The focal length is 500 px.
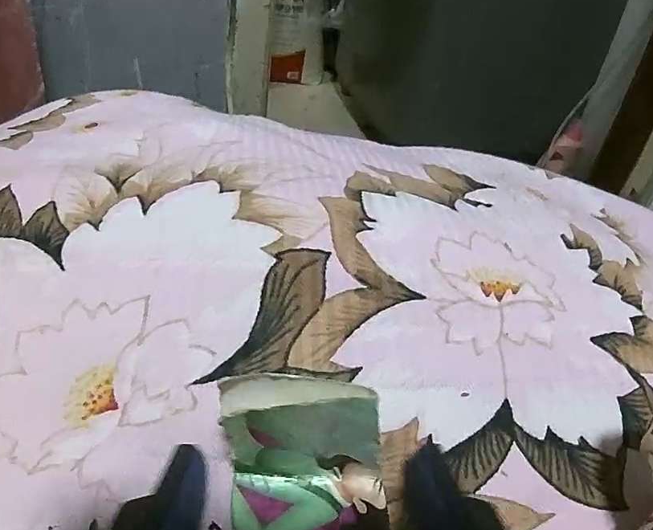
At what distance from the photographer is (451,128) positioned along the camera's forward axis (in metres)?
1.077

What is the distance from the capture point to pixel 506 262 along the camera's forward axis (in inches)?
6.12

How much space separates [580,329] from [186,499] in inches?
5.03

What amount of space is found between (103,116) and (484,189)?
0.550 feet

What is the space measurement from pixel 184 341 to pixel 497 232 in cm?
10.9

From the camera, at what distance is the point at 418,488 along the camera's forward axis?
0.103 metres

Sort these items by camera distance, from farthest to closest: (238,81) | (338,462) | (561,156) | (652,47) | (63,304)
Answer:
(561,156) → (652,47) → (238,81) → (63,304) → (338,462)

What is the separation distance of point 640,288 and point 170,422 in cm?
17.2

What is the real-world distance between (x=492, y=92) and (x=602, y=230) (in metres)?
0.932

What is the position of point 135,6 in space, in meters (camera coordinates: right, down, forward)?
(-0.193, -0.278, 0.439)

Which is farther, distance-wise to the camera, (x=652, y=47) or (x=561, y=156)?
(x=561, y=156)

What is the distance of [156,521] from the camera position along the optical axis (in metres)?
0.079

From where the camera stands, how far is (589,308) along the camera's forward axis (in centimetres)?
15.0

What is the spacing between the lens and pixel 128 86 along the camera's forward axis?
50.0 cm

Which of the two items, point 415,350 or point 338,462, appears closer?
point 338,462

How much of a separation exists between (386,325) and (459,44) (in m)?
0.941

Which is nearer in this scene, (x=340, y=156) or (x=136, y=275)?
(x=136, y=275)

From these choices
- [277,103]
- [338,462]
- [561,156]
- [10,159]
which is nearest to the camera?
[338,462]

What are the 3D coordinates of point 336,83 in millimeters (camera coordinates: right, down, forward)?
(33, -556, 1441)

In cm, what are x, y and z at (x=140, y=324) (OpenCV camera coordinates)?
(-5.2, 1.6, 13.0)

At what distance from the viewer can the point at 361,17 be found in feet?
3.864

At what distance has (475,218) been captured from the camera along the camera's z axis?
0.169m

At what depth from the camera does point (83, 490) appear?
104 mm
